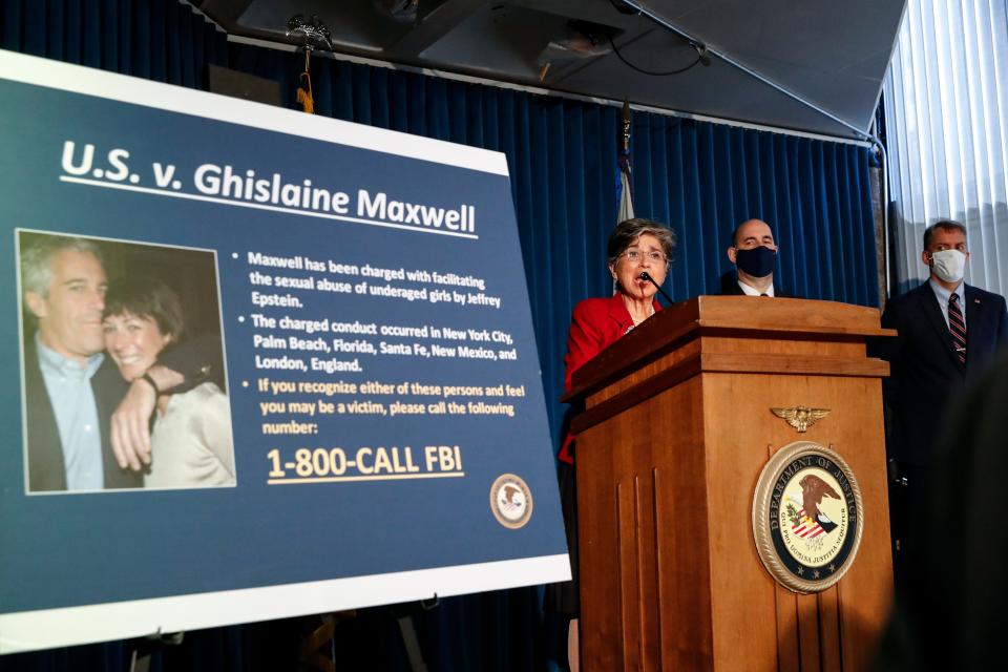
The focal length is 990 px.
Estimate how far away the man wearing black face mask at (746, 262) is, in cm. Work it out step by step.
Edges: (750, 218), (749, 295)
True size ≈ 31.8 cm
Apparent size = sqrt((750 - 749)^2 + (295 - 218)^2) = 77 px
Distance = focal length * true size / apparent size = 990 * 31.8 / 77 = 408.9 cm
